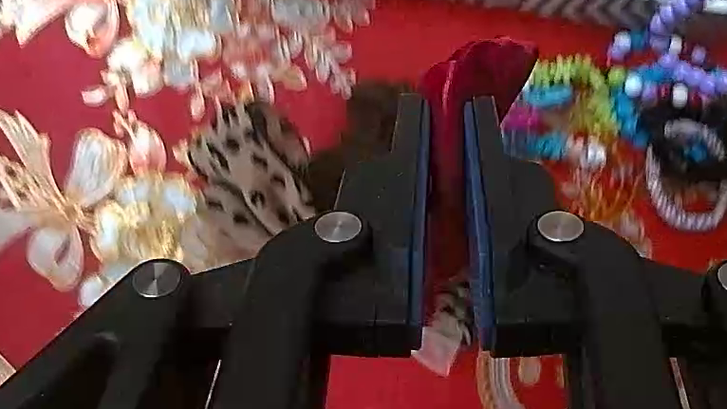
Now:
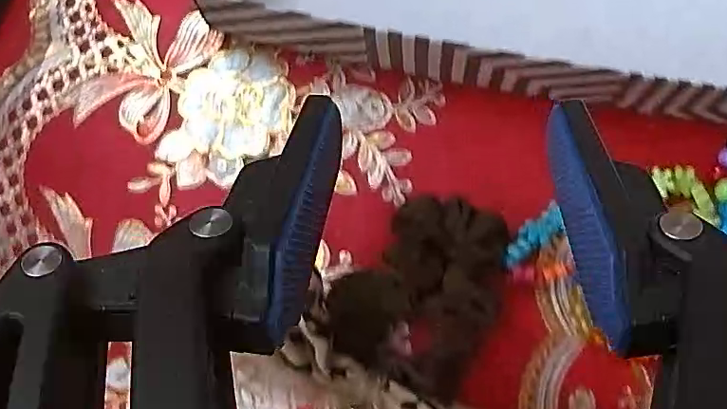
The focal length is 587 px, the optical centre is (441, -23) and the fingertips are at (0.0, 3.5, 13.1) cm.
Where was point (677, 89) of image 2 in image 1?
out of view
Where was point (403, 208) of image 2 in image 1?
[353, 97]
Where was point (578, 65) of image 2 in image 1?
out of view
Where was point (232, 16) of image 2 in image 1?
out of view
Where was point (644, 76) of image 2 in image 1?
out of view
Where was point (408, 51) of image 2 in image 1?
out of view
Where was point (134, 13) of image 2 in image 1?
out of view
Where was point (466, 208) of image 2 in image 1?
[412, 89]
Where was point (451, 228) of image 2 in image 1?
[401, 108]
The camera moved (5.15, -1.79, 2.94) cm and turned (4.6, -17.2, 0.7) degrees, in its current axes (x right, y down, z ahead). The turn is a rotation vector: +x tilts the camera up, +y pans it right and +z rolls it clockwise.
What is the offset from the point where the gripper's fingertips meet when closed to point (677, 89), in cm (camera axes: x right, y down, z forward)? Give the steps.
In image 1: out of view, so can't triangulate
Estimated depth ≈ 21.4 cm
Right of the camera ≈ 9.2 cm
Down from the camera ≈ 4.4 cm
Offset = (right, down, depth) − fingertips = (9.2, 4.4, 21.4) − (0.0, 3.5, 13.1) = (9.2, 0.9, 8.3) cm
Between the fingers? no
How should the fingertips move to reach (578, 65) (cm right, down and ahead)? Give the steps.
In image 1: out of view, so can't triangulate
Estimated depth ≈ 21.1 cm
Right of the camera ≈ 5.1 cm
Down from the camera ≈ 3.3 cm
Offset = (right, down, depth) − fingertips = (5.1, 3.3, 21.1) − (0.0, 3.5, 13.1) = (5.1, -0.2, 8.0) cm
Between the fingers? no
